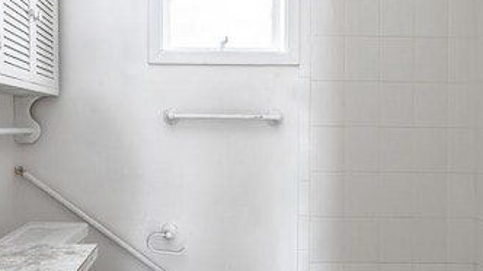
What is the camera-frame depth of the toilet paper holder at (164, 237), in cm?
176.6
